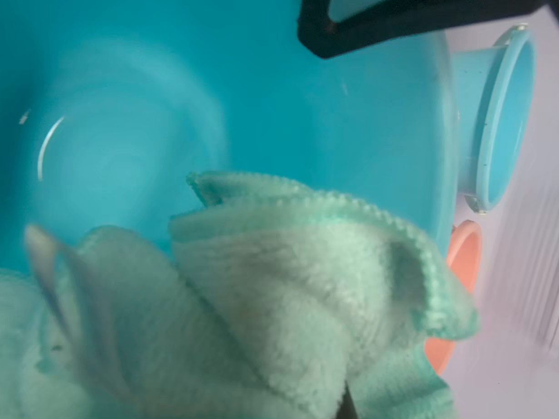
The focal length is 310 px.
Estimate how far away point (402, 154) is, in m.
0.167
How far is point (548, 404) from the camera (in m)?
0.467
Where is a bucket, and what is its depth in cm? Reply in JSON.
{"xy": [493, 74], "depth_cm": 34.9}
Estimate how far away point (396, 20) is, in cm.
10.2
